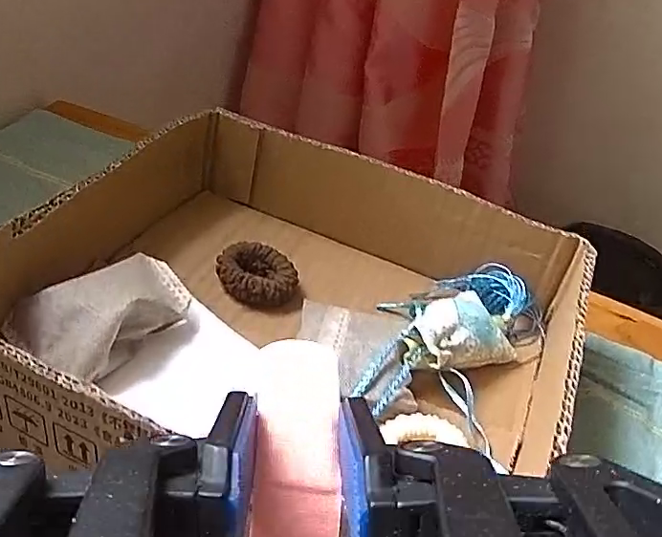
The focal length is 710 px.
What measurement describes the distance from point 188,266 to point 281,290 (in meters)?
0.058

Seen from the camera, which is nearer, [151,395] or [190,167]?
[151,395]

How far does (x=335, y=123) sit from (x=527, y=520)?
81.1cm

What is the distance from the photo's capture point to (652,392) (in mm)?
405

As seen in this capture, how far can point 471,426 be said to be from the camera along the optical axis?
327 mm

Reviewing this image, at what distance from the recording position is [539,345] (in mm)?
399

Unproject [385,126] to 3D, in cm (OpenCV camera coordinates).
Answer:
(6.7, -17.4, 86.5)

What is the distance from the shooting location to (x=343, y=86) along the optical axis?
84.8 centimetres

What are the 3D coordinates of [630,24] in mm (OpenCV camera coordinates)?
(498, -398, 1052)

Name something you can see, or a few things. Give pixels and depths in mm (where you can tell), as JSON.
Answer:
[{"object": "brown knitted hair ring", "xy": [258, 272]}, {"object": "soft pink rounded sponge stick", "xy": [296, 454], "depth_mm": 131}]

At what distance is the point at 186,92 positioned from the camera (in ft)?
2.584

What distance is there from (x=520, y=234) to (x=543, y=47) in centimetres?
83.7

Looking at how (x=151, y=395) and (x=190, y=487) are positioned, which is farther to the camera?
(x=151, y=395)

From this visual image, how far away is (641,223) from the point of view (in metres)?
1.203

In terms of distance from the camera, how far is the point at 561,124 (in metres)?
1.174

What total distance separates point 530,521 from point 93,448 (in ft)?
0.624

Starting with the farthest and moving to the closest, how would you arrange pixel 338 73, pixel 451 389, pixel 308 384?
1. pixel 338 73
2. pixel 451 389
3. pixel 308 384

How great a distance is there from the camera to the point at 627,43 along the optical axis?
107.0 centimetres
